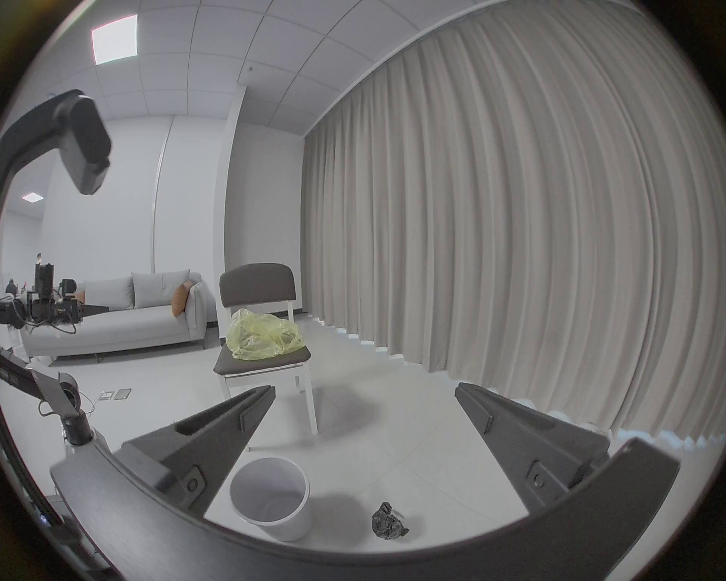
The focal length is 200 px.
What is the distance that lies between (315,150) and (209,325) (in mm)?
2868

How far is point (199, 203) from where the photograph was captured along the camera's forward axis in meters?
1.919

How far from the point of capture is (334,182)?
2.094m

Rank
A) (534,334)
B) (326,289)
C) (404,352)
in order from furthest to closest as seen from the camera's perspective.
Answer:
(326,289) → (404,352) → (534,334)

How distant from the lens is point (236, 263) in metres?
2.385

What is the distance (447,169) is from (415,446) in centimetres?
161.7

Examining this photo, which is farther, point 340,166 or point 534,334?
point 340,166

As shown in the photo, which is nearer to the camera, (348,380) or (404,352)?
(348,380)

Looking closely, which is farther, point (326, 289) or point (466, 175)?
point (326, 289)

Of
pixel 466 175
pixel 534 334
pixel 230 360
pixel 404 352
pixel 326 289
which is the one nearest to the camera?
pixel 230 360

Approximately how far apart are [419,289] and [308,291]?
6.212 feet

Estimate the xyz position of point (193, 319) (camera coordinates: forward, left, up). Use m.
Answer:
(1.481, 1.591, -0.267)

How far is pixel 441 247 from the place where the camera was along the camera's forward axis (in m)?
1.233

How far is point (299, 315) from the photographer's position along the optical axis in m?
3.079

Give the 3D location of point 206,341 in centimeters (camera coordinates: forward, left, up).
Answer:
(180.4, 175.4, -56.9)

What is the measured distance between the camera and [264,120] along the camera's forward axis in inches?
86.08

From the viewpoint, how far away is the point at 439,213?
1204 mm

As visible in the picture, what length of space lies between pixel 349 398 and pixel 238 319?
79.2 centimetres

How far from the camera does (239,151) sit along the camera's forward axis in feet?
7.144

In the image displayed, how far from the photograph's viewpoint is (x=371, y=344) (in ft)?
6.480

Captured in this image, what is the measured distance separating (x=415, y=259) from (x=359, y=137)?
56.50 inches

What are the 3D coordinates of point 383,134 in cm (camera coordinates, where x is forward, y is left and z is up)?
(151.5, -19.7, 144.5)

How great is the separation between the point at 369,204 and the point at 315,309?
1.629m
